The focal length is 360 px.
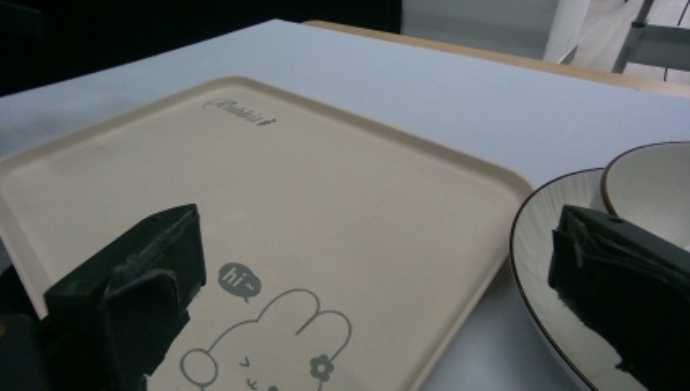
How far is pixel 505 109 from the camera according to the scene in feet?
1.154

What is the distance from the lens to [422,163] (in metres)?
0.285

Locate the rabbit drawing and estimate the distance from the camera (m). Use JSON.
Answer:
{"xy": [269, 342], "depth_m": 0.175}

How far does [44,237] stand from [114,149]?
11.4 centimetres

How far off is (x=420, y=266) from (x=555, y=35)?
1693 mm

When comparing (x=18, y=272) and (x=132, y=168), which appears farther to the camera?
(x=132, y=168)

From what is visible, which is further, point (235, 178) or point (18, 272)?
point (235, 178)

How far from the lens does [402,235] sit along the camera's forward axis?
226 millimetres

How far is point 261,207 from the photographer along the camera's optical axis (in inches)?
10.02

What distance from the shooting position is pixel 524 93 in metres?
0.379

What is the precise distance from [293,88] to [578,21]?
1.833 metres

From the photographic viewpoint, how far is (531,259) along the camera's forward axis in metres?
0.188

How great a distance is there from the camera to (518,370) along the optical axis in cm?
16.0

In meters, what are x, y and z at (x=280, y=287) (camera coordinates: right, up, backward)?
(-0.036, -0.052, -0.201)

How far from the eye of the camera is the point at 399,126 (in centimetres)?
33.9

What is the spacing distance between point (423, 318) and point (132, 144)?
1.020 feet

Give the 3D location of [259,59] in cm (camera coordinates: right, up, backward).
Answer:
(-12.2, 19.5, -50.7)

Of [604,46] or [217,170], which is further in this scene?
[604,46]
